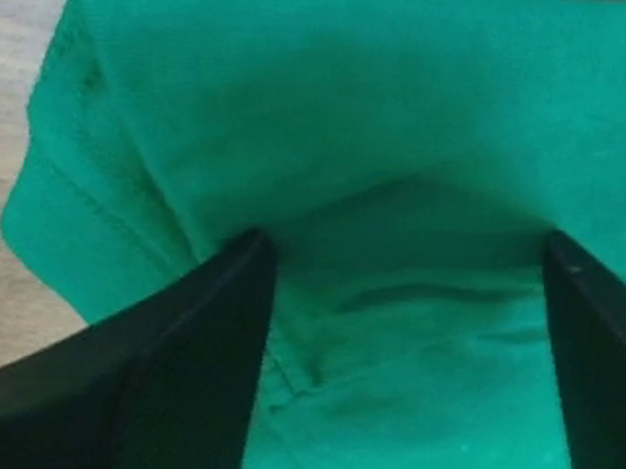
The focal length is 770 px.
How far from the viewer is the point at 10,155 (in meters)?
0.151

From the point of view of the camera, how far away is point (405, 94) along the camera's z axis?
5.39 inches

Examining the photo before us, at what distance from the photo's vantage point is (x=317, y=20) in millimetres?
131

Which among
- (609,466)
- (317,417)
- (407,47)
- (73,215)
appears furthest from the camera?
(317,417)

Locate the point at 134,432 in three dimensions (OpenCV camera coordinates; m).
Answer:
(-0.018, 0.021, 0.087)

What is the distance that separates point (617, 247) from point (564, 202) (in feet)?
0.053

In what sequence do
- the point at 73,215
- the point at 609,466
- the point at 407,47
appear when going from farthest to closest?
the point at 73,215 → the point at 407,47 → the point at 609,466

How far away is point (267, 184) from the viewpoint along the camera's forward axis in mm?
147

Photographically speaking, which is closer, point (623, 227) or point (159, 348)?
point (159, 348)

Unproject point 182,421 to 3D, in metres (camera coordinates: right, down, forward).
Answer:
(-0.016, 0.023, 0.102)

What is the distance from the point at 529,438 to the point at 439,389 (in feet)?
0.088

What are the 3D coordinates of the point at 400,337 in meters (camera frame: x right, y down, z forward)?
(0.019, 0.022, 0.165)

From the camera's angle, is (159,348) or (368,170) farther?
(368,170)

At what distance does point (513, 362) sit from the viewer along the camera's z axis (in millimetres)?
169

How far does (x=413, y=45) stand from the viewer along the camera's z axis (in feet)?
0.435

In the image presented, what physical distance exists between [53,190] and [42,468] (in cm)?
9.1

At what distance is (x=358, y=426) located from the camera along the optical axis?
7.00 inches

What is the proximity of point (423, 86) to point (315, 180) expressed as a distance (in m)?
0.027

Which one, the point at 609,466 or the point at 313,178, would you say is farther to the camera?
the point at 313,178

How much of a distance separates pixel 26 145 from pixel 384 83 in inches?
2.66

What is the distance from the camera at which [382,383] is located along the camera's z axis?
0.173 metres

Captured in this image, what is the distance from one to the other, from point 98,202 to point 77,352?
0.061m

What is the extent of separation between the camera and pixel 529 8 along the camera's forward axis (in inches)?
5.10
